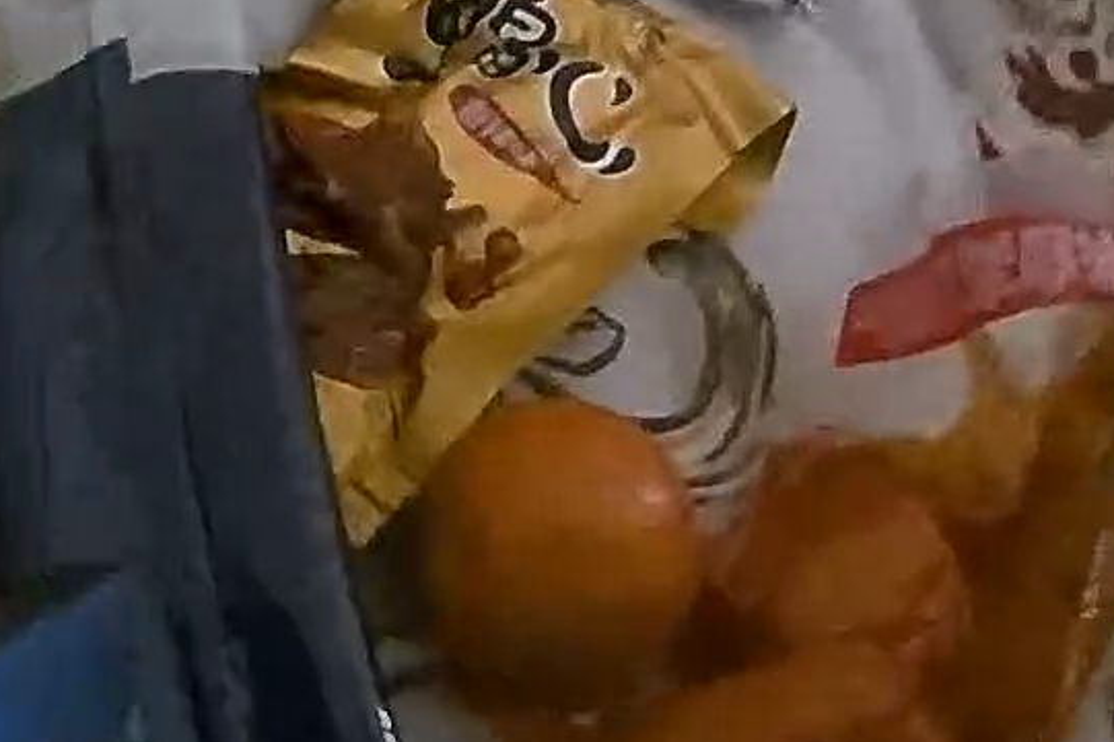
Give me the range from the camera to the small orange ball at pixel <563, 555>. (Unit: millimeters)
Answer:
About 169 millimeters.
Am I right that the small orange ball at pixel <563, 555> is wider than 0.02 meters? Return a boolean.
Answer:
True
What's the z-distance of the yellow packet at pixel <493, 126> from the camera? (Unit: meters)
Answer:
About 0.199 meters.
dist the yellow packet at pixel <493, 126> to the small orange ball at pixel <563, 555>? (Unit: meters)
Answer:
About 0.058 meters.
